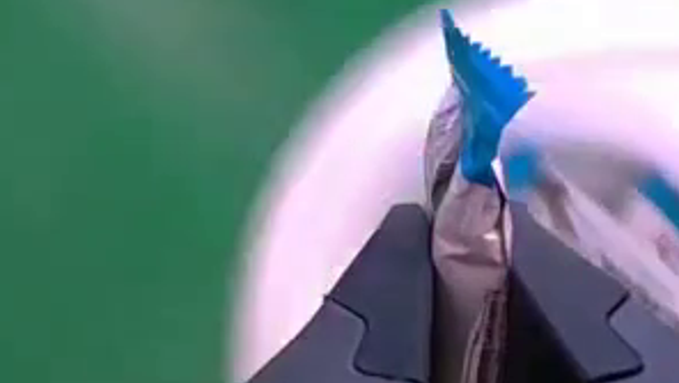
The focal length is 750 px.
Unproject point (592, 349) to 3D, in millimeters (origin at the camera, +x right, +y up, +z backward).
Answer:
(22, -14, -65)

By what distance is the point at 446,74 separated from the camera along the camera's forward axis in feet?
0.54

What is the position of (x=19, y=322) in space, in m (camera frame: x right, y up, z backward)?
(-0.115, -0.046, -0.284)

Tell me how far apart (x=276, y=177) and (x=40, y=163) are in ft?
0.30

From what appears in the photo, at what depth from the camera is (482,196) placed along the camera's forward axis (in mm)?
90

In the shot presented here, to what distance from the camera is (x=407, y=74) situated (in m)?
0.16

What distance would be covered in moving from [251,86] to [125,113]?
50 millimetres

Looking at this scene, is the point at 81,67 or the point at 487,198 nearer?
the point at 487,198

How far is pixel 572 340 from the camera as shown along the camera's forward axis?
0.218 feet

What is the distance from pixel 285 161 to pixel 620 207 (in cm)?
11.7

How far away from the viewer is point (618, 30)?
0.16m

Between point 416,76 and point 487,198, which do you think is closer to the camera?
point 487,198

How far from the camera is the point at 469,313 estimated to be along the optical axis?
0.280ft

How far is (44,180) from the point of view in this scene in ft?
0.95

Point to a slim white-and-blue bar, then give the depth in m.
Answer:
[471, 207], 0.089 m

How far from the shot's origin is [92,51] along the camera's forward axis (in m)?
0.29

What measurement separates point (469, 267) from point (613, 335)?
2.1cm

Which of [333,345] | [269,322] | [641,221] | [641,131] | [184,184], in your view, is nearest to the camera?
[333,345]
